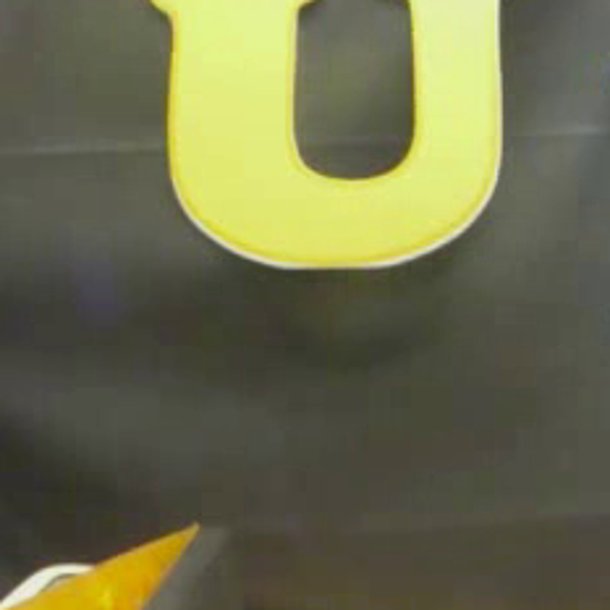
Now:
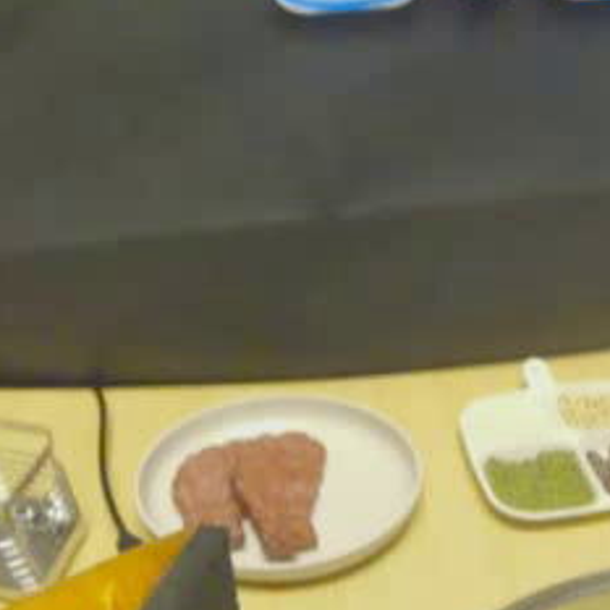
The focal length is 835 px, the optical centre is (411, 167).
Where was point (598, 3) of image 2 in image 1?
out of view
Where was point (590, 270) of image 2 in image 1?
out of view
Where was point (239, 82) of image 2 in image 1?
[586, 397]
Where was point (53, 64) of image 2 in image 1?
[435, 375]
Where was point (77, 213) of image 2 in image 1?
[439, 501]
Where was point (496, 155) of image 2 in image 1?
out of view
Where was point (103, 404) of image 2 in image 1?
out of view
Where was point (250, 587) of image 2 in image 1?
out of view
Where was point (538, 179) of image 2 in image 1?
out of view
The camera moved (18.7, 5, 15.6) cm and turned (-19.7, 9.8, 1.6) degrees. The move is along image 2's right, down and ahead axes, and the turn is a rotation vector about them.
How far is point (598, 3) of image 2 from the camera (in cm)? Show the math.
Match in image 1: out of view, so can't triangulate
Estimated depth: about 71.0 cm
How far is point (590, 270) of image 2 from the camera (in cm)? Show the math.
Match in image 1: out of view, so can't triangulate
Estimated depth: about 78.2 cm
